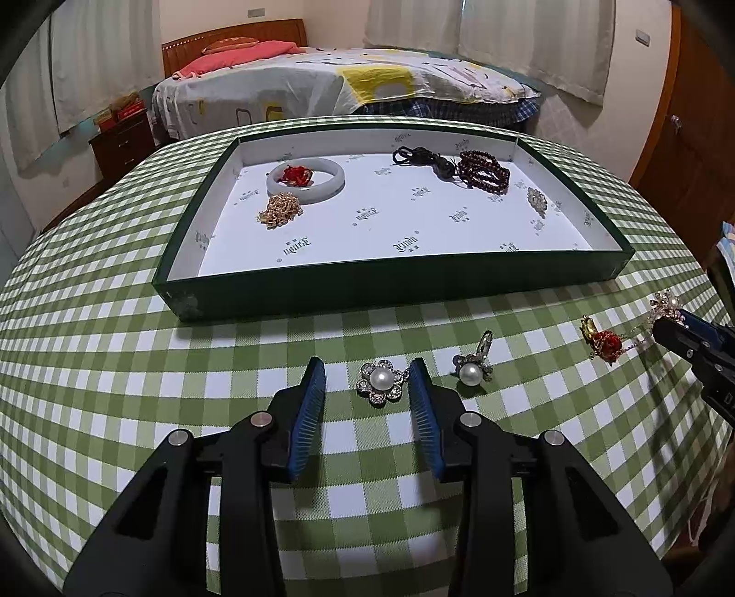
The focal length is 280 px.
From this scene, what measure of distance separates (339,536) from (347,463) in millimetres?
34

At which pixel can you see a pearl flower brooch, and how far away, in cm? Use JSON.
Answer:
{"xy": [381, 381], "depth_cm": 12.3}

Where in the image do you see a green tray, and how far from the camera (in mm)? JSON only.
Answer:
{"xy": [394, 294], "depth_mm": 148}

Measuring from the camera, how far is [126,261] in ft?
0.580

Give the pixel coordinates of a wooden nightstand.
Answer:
[121,144]

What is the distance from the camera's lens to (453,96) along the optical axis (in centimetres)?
66.7

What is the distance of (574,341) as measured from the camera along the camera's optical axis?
0.465ft

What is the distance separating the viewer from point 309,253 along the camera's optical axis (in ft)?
0.588

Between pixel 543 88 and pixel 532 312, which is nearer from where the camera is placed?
pixel 532 312

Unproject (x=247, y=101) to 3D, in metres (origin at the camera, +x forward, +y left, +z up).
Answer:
(0.616, 0.343, 0.557)

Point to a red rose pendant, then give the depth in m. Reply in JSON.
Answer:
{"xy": [603, 341], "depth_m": 0.130}

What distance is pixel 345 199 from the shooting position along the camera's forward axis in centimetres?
22.0

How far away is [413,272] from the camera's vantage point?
135 millimetres

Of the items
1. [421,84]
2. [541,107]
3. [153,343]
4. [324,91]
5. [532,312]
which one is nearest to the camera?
[153,343]

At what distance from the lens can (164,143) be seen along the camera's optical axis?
154.2 cm

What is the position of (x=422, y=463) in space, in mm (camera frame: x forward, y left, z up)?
(104, -24, -71)

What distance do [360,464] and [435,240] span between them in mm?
148

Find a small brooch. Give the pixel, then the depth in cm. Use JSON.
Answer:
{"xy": [536, 199], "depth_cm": 23.1}

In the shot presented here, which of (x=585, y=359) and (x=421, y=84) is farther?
(x=421, y=84)

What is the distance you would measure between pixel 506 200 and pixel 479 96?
85.6 centimetres

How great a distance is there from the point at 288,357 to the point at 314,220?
0.108m

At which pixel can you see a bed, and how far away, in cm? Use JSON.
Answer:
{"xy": [330, 83], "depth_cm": 43.1}

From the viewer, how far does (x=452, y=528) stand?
3.30 inches
